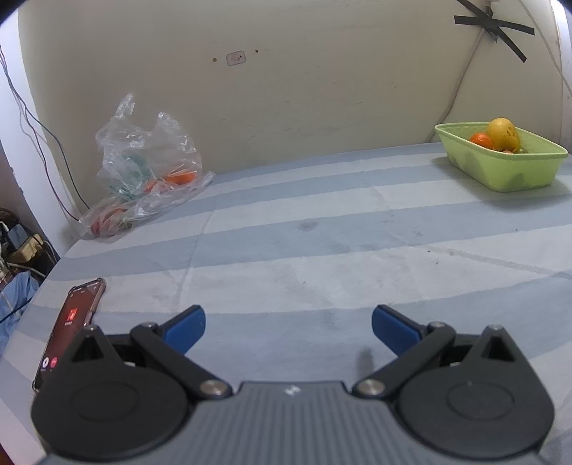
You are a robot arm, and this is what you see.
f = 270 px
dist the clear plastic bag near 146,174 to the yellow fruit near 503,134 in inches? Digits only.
24.3

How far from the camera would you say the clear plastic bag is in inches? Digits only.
17.4

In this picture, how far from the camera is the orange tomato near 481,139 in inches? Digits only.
9.6

